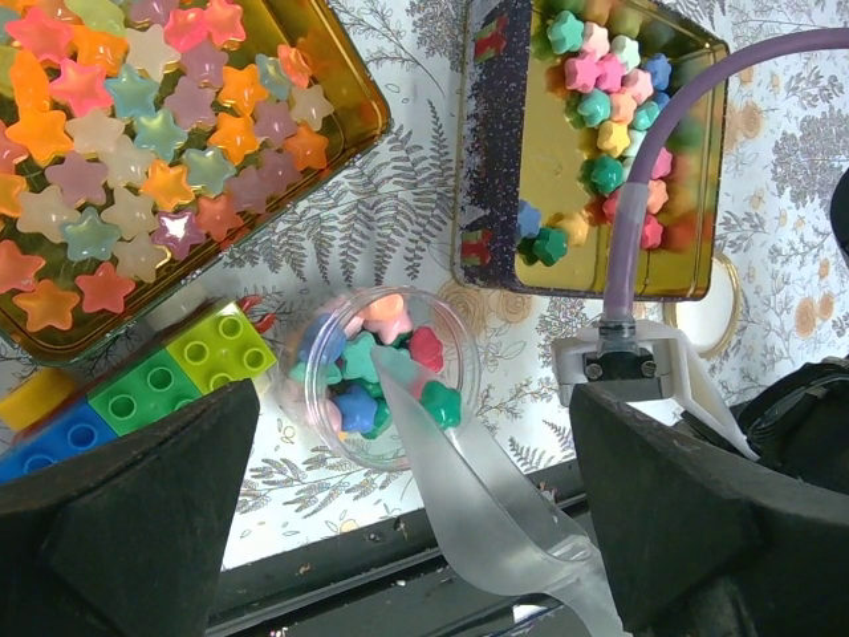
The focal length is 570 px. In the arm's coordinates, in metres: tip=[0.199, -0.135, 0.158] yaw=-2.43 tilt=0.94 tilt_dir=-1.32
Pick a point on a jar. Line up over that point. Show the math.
Jar: pixel (307, 404)
Where the gripper would land: (283, 355)
Error right in the picture ≈ 0.009 m
Error up in the picture ≈ -0.021 m
Picture right, in the arm's axes = (cos(yaw), sin(yaw)) = (cos(-2.43), sin(-2.43)) = (-0.757, -0.653)
Picture up, in the arm's axes = (-sin(yaw), cos(yaw)) = (0.653, -0.757)
Move = error right × picture right + error up × picture up = 0.009 × (-0.757, -0.653) + (-0.021) × (0.653, -0.757) = (-0.021, 0.010) m
Goal = tip + move = (0.199, -0.135) + (-0.021, 0.010) = (0.178, -0.125) m
Length of the move = √((-0.021)² + 0.010²) = 0.023 m
Lined up before moving (within 0.02 m)? 0.023 ≥ 0.02, so no
